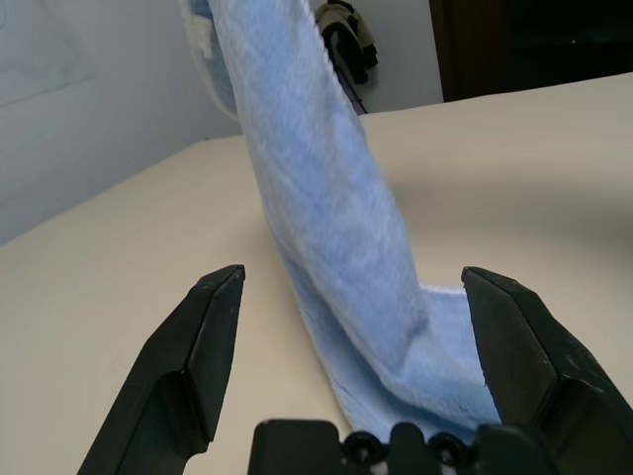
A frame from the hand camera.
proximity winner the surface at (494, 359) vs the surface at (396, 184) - The surface at (494, 359).
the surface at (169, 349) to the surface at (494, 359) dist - 7.8 cm.
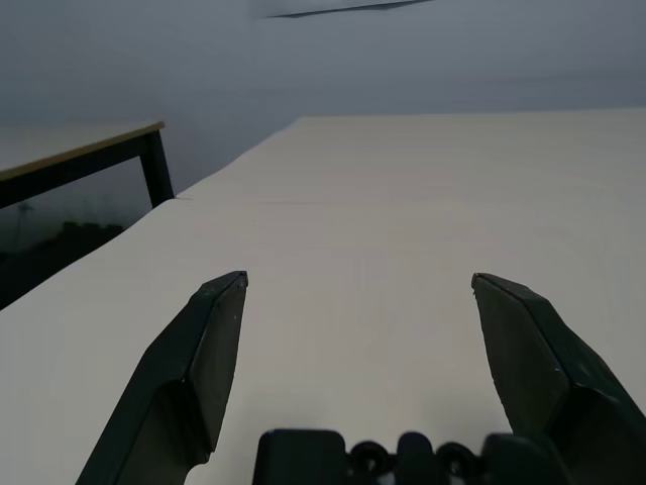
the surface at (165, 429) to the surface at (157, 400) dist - 0.6 cm.
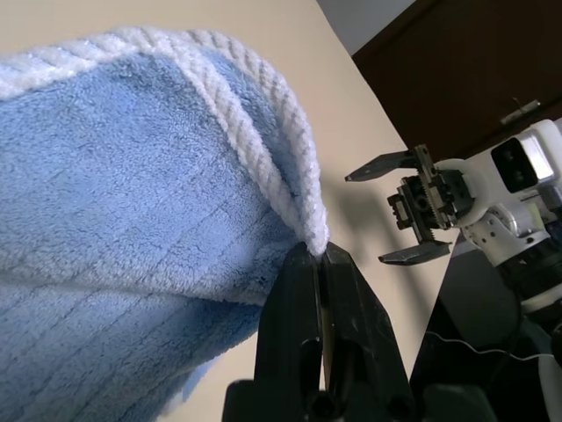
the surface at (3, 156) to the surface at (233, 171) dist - 7.4 cm.
